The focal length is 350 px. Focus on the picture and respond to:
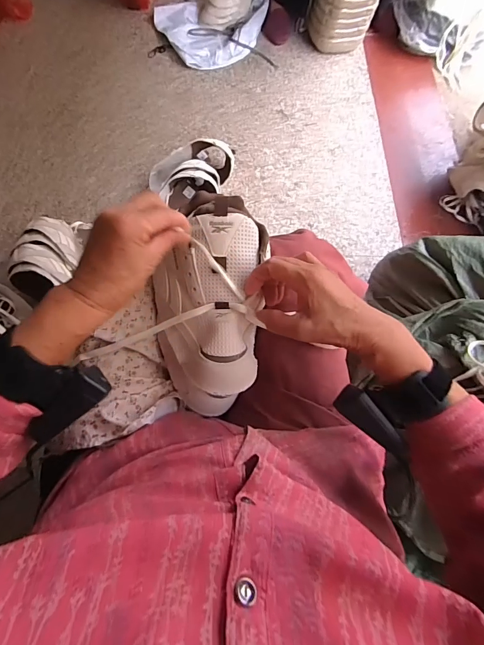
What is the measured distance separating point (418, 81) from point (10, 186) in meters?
1.371

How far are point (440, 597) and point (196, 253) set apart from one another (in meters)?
0.316

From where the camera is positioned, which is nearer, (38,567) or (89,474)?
(38,567)

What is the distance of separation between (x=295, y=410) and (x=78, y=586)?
0.267 m

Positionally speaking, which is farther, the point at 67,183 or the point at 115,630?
the point at 67,183

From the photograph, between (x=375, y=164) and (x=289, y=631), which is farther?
(x=375, y=164)

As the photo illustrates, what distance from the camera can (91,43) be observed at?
1088mm

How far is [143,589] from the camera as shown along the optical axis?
21.3cm

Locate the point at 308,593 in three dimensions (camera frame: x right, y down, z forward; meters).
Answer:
(0.036, 0.155, 0.234)

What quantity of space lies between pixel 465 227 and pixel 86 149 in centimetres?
111.6

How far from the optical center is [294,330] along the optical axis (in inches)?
13.91

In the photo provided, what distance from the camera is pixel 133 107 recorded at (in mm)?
1041

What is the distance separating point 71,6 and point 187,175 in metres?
1.023

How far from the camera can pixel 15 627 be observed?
17.8cm

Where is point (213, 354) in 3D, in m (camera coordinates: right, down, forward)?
(-0.034, 0.030, 0.386)

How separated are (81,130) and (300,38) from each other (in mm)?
853

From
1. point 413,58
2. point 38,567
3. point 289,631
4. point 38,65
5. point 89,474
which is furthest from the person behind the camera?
point 413,58

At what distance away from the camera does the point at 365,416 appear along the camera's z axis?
1.184 ft

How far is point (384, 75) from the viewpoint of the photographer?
3.947ft

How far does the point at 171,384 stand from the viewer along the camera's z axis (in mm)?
444

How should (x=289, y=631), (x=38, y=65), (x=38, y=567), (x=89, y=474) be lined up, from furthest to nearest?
1. (x=38, y=65)
2. (x=89, y=474)
3. (x=289, y=631)
4. (x=38, y=567)

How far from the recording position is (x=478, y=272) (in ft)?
2.193

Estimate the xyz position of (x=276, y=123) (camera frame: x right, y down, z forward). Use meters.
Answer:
(0.100, -0.638, 1.073)
